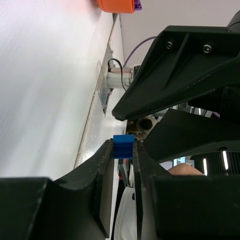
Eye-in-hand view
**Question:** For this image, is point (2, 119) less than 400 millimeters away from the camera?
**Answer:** yes

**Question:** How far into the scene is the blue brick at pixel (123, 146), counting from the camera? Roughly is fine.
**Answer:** about 141 millimeters

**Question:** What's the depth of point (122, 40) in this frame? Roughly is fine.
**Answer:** about 854 millimeters

